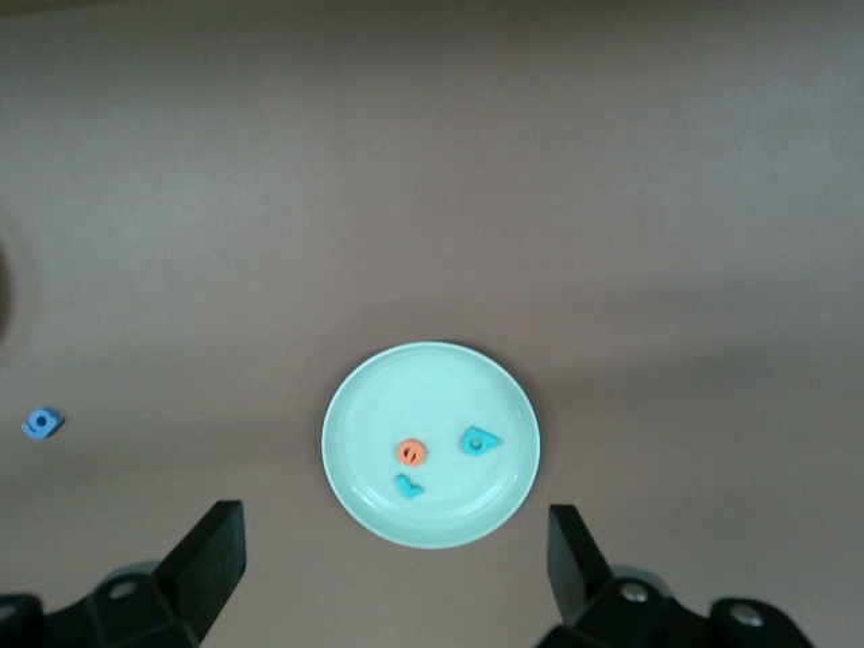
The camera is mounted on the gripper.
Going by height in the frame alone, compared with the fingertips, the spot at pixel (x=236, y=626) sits lower.
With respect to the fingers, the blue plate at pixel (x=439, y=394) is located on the right.
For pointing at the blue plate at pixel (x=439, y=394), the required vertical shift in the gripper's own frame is down.
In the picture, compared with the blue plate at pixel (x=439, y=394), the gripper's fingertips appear lower.
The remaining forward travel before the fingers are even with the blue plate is 12.5 inches.
